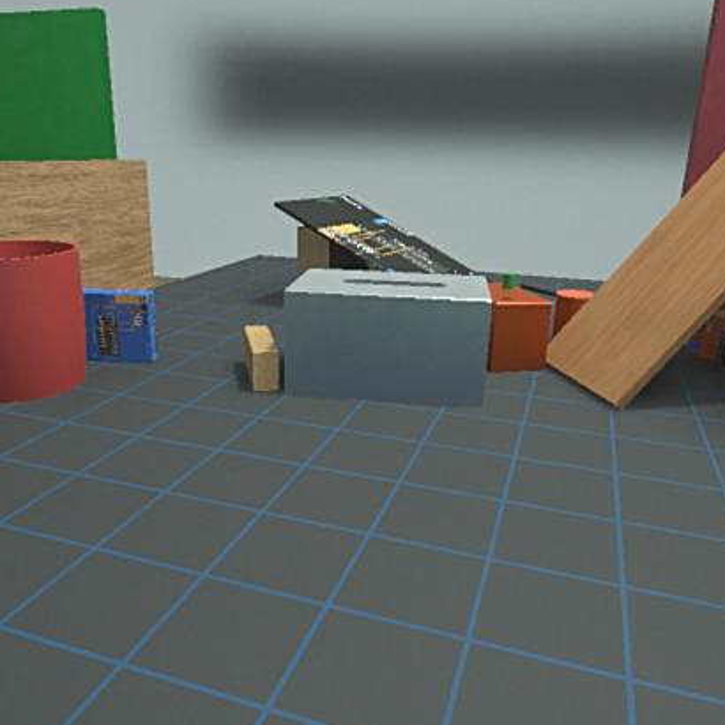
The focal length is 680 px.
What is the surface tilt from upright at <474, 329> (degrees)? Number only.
0
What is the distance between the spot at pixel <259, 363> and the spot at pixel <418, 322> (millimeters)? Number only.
103
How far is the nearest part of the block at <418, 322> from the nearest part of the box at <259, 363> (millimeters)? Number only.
5
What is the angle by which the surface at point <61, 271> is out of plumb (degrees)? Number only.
0
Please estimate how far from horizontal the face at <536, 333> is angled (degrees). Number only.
90
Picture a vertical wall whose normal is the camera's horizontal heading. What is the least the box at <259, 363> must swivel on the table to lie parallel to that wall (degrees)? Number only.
76
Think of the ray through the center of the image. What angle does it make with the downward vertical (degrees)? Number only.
72
